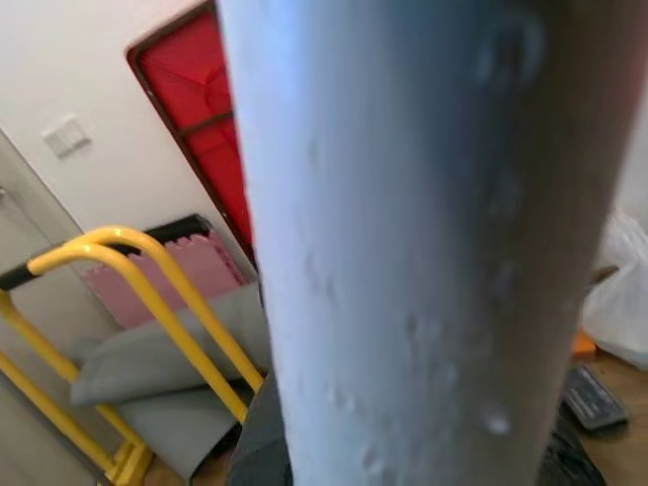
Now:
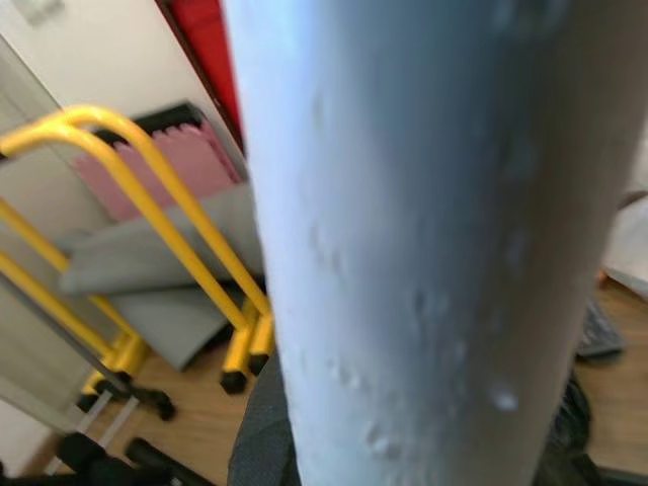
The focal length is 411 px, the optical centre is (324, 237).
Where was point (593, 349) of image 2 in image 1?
[599, 422]
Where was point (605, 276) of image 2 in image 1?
[596, 348]
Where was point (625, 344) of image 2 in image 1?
[628, 414]
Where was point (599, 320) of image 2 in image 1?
[600, 392]
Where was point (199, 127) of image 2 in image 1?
[207, 235]
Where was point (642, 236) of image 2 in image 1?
[620, 307]
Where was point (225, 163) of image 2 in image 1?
[230, 266]
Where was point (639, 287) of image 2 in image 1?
[629, 356]
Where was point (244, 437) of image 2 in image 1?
on the gripper
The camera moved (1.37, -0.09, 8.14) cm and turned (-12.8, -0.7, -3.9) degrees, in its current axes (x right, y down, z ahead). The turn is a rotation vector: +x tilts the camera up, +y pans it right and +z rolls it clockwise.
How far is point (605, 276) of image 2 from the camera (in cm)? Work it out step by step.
Same point in image 1: (596, 348)
Lens distortion: small
Corrected for the turn = (596, 348) rotated by (12.8, 0.7, 3.9) degrees = (588, 272)
Parallax in x = 588 − 605 = -17 px
Pixels from centre = 588 − 324 = 264 px
Depth = (focal length × move right − pixels from centre × move ahead) / parallax = (411 × 1.37 − 264 × 8.14) / (-17) = (563.07 − 2148.96) / (-17) = -1585.89 / (-17) = 93.3 cm
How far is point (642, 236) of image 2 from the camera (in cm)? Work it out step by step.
Same point in image 1: (620, 307)
Lens distortion: small
Corrected for the turn = (620, 307) rotated by (12.8, 0.7, 3.9) degrees = (620, 235)
Parallax in x = 620 − 642 = -22 px
Pixels from centre = 620 − 324 = 296 px
Depth = (focal length × move right − pixels from centre × move ahead) / parallax = (411 × 1.37 − 296 × 8.14) / (-22) = (563.07 − 2409.44) / (-22) = -1846.37 / (-22) = 83.9 cm
